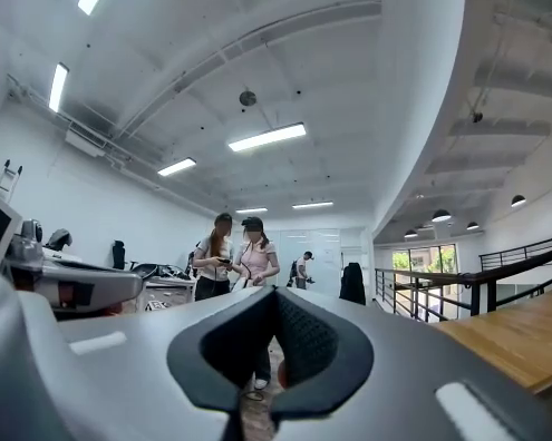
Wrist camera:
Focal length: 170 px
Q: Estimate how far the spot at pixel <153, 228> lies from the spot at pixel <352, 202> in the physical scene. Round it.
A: 38ft
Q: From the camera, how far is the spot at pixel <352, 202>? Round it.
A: 32ft
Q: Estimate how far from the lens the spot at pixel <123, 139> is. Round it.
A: 19ft
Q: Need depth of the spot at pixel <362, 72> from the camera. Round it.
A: 11ft
